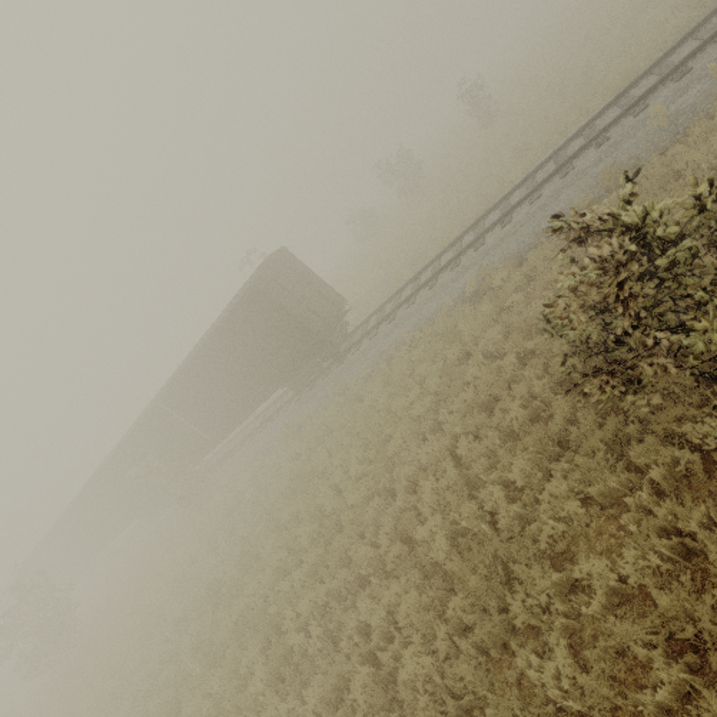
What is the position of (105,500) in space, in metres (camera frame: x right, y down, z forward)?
(-16.13, 8.94, 28.72)

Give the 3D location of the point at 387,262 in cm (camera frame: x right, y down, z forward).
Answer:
(156, -544, 2565)

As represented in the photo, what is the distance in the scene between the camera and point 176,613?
1571 cm

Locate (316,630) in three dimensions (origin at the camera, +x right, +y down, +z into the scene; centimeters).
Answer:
(-80, 508, 878)

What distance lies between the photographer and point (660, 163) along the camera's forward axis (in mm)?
9623

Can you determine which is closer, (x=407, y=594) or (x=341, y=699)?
(x=407, y=594)

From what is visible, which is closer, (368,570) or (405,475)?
(368,570)

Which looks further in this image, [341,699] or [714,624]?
[341,699]

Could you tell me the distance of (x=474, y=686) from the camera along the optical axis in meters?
5.90

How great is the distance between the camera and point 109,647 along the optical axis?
753 inches

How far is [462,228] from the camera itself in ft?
62.2

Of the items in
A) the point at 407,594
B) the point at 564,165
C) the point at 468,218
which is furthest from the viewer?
the point at 468,218

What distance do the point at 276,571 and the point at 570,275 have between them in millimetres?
10040

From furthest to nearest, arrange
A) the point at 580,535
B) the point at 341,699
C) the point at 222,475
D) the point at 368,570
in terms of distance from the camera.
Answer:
the point at 222,475, the point at 368,570, the point at 341,699, the point at 580,535

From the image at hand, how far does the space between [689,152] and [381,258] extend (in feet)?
64.7

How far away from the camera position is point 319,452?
14.1 meters

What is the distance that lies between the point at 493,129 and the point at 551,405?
2425 cm

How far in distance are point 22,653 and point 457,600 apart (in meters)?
25.7

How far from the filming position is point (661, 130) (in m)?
10.7

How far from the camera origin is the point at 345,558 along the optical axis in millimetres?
10041

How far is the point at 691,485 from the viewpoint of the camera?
5664 mm
